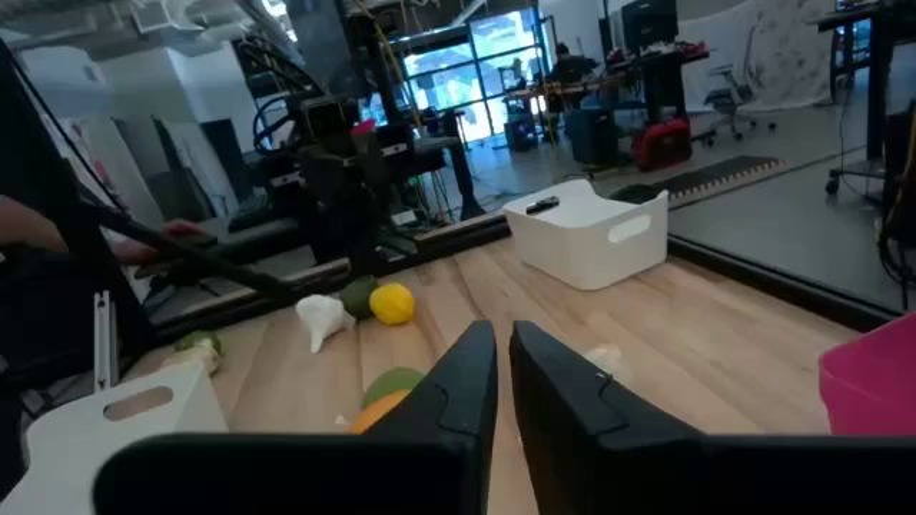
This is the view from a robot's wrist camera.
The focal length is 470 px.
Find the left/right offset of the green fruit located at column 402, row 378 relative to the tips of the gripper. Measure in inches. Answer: 2.4in to the left
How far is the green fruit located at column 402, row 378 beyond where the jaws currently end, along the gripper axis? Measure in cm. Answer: 22.8cm
